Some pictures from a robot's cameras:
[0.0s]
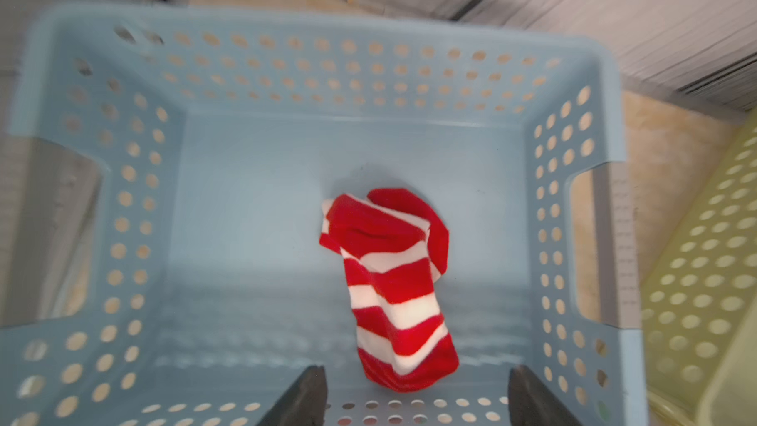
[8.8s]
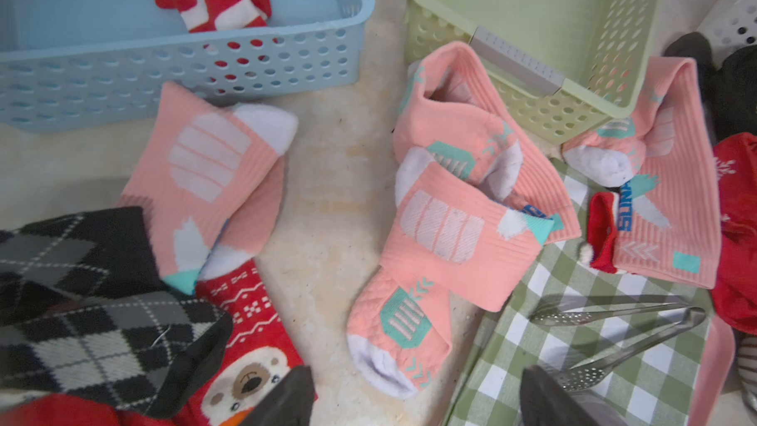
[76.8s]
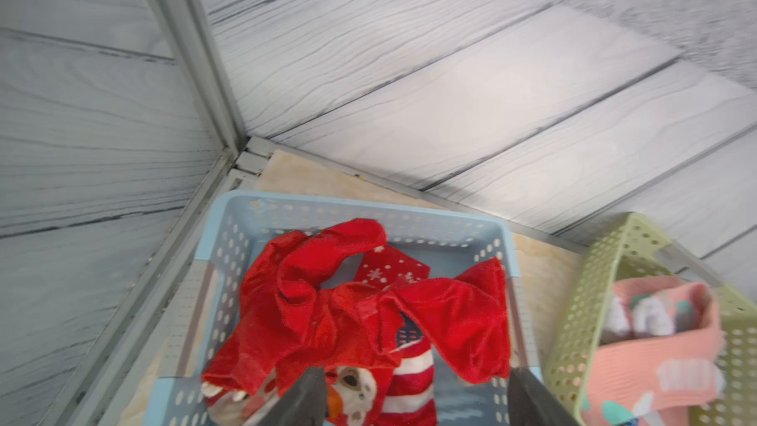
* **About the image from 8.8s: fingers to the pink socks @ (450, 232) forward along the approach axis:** 0.119 metres
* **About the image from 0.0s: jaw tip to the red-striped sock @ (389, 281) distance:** 0.063 metres
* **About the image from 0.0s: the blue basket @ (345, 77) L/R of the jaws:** Left
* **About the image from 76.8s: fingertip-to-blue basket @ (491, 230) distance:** 0.248 metres
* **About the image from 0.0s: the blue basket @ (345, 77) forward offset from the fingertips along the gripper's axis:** 0.136 metres
